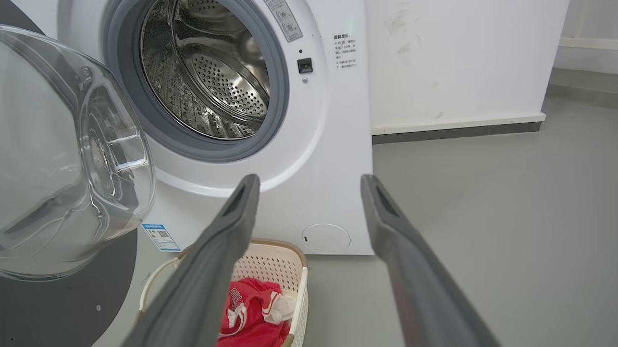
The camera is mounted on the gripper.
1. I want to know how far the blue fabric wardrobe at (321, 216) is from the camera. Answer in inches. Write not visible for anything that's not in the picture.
not visible
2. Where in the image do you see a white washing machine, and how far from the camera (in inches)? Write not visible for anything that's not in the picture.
(328, 154), 18.7in
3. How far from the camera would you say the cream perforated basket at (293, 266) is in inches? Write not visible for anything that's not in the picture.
Roughly 22.1in
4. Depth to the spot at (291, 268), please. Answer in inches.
Roughly 22.3in
